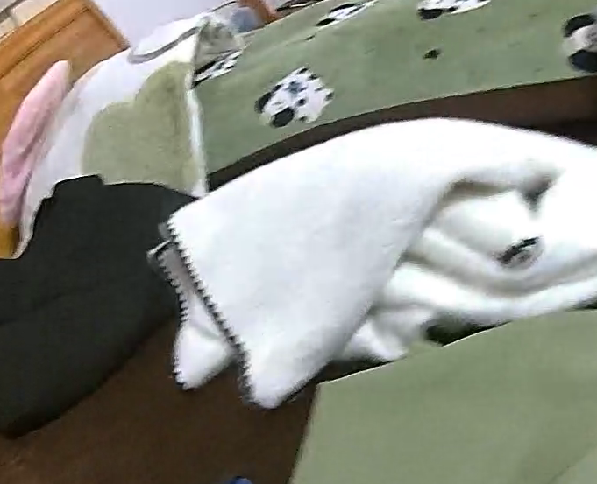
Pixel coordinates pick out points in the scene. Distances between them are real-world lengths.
- pixel (x=368, y=75) to pixel (x=240, y=410) straight line: 40 centimetres
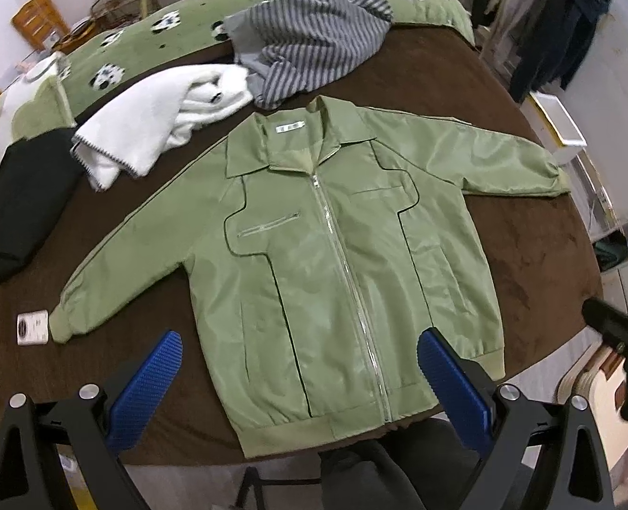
- pixel (x=180, y=230) to pixel (x=196, y=419) straight line: 36 centimetres
